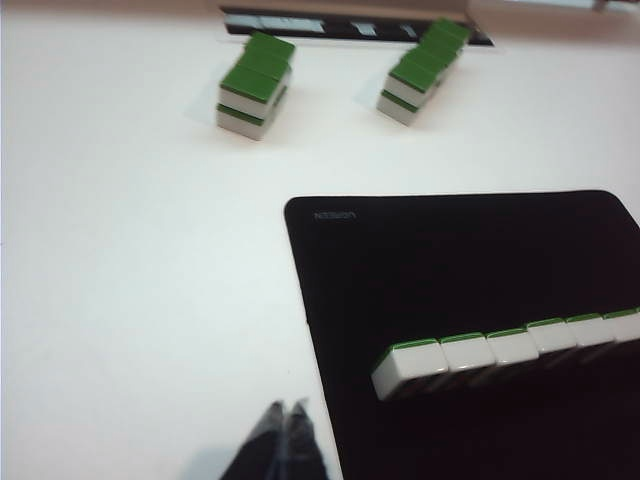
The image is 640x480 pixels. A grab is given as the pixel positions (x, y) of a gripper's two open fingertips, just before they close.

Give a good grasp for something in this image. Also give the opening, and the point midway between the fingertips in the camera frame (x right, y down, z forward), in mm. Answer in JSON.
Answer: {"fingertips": [[393, 59], [464, 87]], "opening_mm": 89, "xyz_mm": [117, -196, 533]}

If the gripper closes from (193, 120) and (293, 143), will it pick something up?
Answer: No

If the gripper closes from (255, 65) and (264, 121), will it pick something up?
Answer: No

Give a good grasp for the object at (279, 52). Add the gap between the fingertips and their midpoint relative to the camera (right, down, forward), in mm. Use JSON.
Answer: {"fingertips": [[214, 79], [304, 103]], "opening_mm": 88, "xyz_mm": [-67, -144, 439]}

